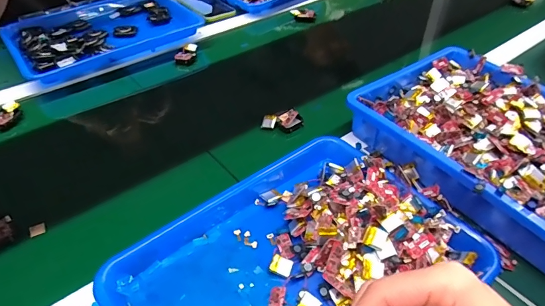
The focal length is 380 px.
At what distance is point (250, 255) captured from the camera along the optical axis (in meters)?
0.400

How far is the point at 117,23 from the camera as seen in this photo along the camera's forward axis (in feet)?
2.526

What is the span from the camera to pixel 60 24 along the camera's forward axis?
0.755 m

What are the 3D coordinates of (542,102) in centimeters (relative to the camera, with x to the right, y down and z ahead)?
(35.8, -6.7, 50.7)

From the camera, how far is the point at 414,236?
1.267 ft

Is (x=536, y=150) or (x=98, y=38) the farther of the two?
(x=98, y=38)

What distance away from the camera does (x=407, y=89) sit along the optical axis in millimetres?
565

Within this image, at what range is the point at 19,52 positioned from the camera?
649 millimetres

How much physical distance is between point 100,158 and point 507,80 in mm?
1007

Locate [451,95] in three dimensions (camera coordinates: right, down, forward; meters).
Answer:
(0.249, -0.080, 0.532)

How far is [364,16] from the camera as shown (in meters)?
1.298

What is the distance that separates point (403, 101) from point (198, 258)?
347 mm

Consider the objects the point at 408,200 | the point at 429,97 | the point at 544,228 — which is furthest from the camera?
the point at 429,97

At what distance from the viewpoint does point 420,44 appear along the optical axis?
136.9cm

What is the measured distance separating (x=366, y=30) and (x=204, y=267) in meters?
1.154

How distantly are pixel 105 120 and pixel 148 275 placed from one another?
24.97 inches

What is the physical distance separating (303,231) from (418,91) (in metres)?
0.275

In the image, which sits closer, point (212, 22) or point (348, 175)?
point (348, 175)

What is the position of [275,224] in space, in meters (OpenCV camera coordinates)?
(0.003, 0.080, 0.427)

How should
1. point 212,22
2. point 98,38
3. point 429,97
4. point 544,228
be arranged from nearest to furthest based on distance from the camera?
1. point 544,228
2. point 429,97
3. point 98,38
4. point 212,22

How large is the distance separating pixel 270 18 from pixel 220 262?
0.625 metres

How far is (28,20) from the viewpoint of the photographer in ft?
2.478

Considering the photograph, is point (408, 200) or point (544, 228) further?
point (408, 200)
